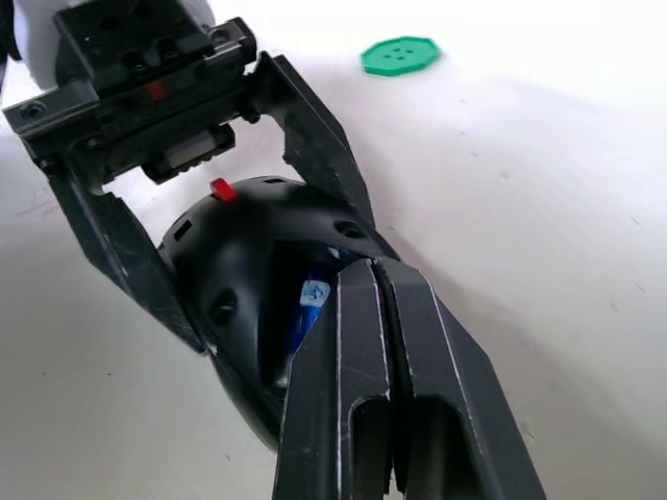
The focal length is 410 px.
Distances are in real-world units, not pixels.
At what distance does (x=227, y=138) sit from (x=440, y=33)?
175mm

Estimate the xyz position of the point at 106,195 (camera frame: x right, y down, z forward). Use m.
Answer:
(-0.064, -0.015, 0.116)

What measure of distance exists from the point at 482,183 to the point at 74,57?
0.468 feet

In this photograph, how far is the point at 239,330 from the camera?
0.344 ft

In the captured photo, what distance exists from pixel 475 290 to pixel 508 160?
0.067 meters

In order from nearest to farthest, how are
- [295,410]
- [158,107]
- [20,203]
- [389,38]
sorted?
[295,410], [158,107], [20,203], [389,38]

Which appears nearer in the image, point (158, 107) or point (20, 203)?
point (158, 107)

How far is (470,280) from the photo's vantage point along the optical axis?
13.0 centimetres

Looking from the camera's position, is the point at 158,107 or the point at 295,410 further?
the point at 158,107

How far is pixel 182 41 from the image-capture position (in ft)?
0.399

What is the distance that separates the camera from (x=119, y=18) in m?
0.118

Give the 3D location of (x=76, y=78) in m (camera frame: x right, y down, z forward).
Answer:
(-0.076, -0.051, 0.121)

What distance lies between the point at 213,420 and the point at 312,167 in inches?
3.40

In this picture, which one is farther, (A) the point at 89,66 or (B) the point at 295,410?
(A) the point at 89,66

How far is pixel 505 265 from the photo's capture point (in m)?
0.131

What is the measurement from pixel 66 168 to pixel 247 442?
0.095m

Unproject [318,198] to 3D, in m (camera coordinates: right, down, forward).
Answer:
(-0.004, -0.016, 0.134)

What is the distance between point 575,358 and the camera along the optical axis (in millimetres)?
106

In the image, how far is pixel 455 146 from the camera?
17.7cm

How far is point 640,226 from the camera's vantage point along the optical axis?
5.09 inches

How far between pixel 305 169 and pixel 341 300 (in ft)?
0.271

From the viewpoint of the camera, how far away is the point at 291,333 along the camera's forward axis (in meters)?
0.104

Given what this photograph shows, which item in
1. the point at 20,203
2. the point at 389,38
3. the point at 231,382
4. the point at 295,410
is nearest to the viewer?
the point at 295,410
